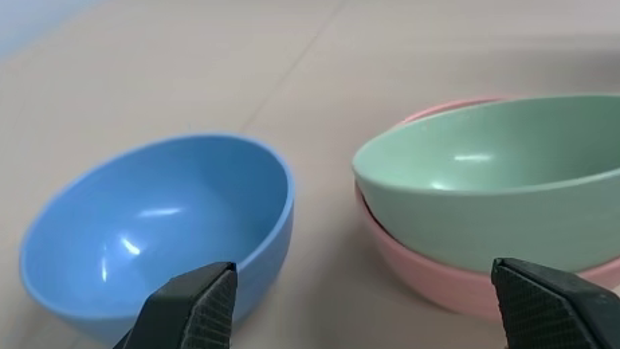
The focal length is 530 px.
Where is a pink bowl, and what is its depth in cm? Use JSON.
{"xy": [448, 289], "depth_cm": 22.2}
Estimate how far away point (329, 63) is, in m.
0.50
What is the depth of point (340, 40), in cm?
53.5
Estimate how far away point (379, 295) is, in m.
0.26
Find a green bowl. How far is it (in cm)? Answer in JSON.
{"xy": [553, 189], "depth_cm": 17.8}
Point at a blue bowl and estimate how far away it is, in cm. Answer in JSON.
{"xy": [184, 203], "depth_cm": 32.7}
